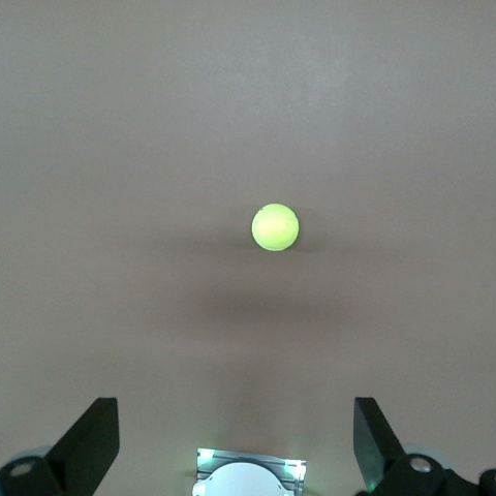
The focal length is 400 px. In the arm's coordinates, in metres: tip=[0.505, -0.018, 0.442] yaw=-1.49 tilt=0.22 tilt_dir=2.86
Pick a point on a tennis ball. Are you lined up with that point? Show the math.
Tennis ball: pixel (275, 228)
Going straight down, the gripper lands at: (277, 214)
Error right in the picture ≈ -0.003 m
Error up in the picture ≈ -0.019 m
Picture right, in the arm's axes = (cos(yaw), sin(yaw)) = (cos(-1.49), sin(-1.49)) = (0.081, -0.997)
Picture up, in the arm's axes = (-sin(yaw), cos(yaw)) = (0.997, 0.081)
Move = error right × picture right + error up × picture up = -0.003 × (0.081, -0.997) + (-0.019) × (0.997, 0.081) = (-0.019, 0.001) m
New position = tip + move = (0.505, -0.018) + (-0.019, 0.001) = (0.486, -0.017) m
Distance to move = √((-0.019)² + 0.001²) = 0.019 m
Lined up (within 0.02 m)? 0.019 < 0.02, so yes
